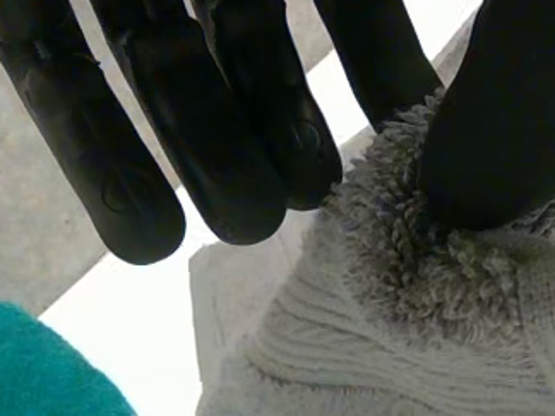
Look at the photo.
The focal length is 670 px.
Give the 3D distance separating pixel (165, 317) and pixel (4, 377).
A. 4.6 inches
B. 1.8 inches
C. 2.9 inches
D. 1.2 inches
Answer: A.
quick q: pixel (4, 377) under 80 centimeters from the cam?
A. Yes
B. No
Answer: A.
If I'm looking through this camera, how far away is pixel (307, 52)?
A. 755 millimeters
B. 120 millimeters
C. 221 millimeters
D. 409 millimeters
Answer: A.
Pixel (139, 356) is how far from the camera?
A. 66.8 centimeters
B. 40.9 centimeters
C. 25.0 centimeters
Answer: B.
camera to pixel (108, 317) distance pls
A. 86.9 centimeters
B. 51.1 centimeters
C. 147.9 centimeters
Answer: B.
